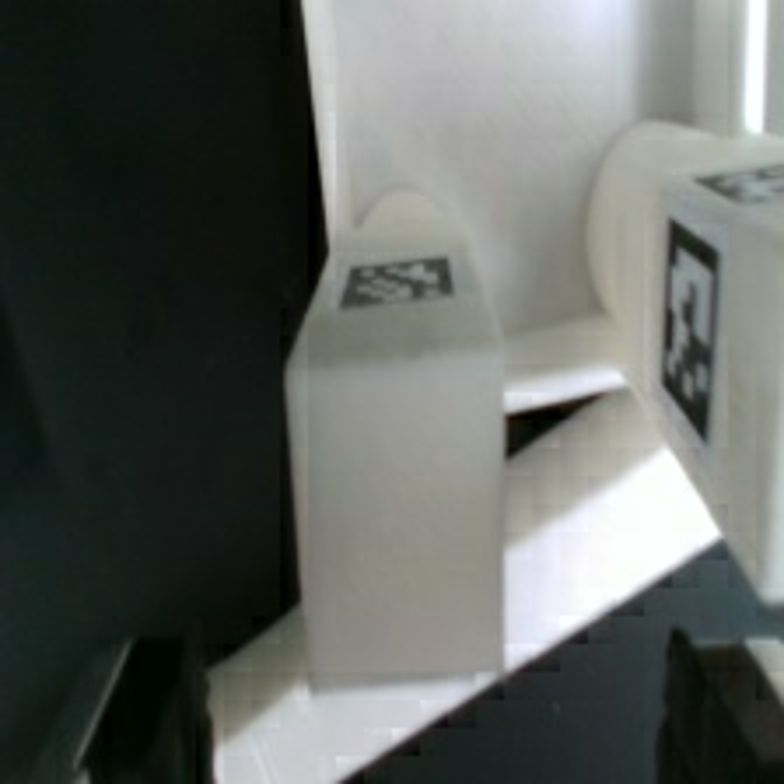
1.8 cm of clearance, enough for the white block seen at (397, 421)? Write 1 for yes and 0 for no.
0

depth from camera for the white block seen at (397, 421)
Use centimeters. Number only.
7.7

